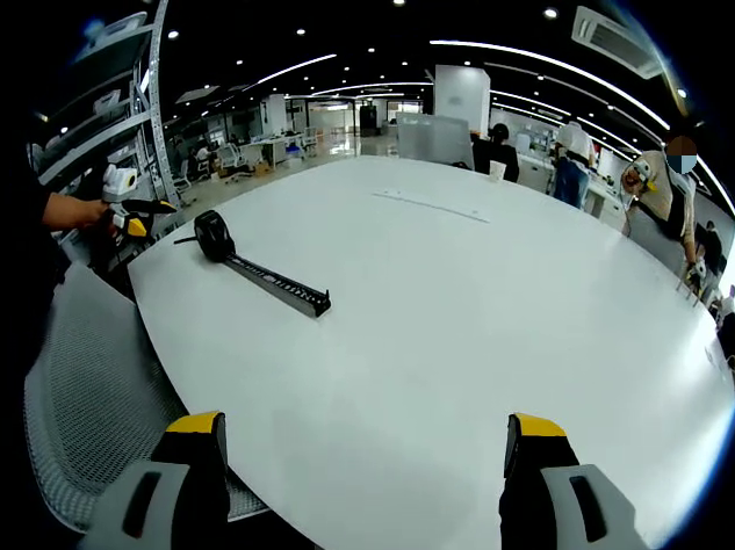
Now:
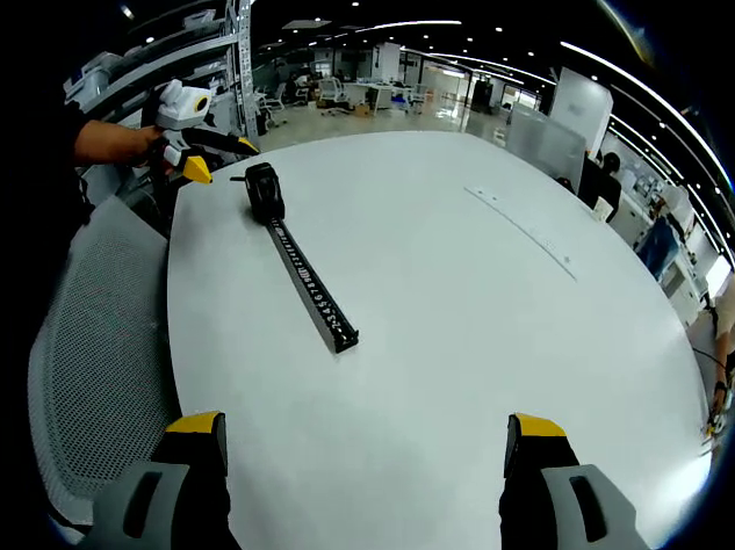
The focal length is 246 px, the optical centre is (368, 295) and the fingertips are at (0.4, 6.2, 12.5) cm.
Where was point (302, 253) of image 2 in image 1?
[261, 267]
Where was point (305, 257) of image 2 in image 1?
[265, 268]
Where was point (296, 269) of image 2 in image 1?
[261, 278]
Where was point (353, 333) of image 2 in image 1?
[324, 296]
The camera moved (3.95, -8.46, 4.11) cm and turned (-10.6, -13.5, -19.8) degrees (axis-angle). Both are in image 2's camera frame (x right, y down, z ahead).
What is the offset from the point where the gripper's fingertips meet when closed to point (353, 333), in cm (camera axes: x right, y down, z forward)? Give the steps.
Same point in image 1: (324, 296)
Lens distortion: small
Corrected for the turn = (324, 296) rotated by (10.6, 13.5, 19.8) degrees = (391, 246)
Parallax in y = 246 - 333 = -87 px
Pixels from centre = 246 - 295 = -49 px
Depth = (focal length * move down - pixels from centre * move ahead) / parallax = (246 * (-8.46) - (-49) * 4.11) / (-87) = (-2081.16 - (-201.39)) / (-87) = -1879.77 / (-87) = 21.6 cm
Right of the camera = (x - centre x) * depth / focal length = (353 - 368) * 21.6 / 246 = -1.3 cm
Down from the camera = (y - centre y) * depth / focal length = (333 - 295) * 21.6 / 246 = 3.3 cm
Offset = (right, down, depth) - fingertips = (-1.3, 3.3, 21.6) - (0.4, 6.2, 12.5) = (-1.7, -2.9, 9.1) cm
Between the fingers? no
